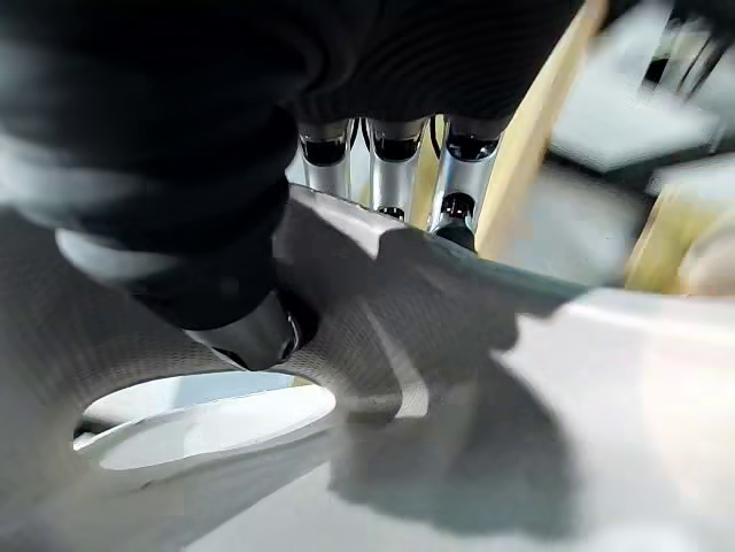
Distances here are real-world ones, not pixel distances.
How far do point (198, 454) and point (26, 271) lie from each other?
2.51 inches

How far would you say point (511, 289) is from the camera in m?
0.092

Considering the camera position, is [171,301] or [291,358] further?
[291,358]

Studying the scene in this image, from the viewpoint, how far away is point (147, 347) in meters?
0.092

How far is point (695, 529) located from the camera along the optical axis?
6.4 centimetres

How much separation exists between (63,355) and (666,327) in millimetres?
138

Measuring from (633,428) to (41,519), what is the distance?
13.0cm

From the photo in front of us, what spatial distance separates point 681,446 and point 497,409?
3.6cm

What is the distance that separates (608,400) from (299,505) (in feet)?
0.242

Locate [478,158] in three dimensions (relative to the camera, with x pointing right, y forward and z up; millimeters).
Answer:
(41, 116, 43)

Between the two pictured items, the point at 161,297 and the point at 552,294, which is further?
the point at 552,294

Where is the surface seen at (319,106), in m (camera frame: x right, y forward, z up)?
(-0.006, 0.075, 0.039)

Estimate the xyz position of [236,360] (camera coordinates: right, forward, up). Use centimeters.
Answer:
(-2.8, 9.0, -1.7)

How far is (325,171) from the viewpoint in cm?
14.0

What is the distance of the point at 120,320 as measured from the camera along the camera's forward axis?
84 mm

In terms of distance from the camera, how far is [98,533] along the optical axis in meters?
0.076

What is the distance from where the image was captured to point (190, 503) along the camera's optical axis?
84 mm

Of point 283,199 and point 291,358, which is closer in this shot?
point 283,199

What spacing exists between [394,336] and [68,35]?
0.086m

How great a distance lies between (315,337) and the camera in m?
0.109

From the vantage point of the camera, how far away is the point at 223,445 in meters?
0.108
